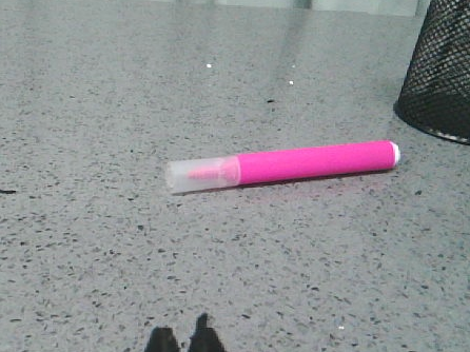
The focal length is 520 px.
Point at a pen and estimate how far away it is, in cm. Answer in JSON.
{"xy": [284, 165], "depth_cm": 26.1}
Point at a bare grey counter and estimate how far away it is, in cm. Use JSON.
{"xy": [37, 250], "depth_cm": 20.9}
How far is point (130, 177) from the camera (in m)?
0.261
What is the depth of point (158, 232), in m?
0.226
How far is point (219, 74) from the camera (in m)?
0.394
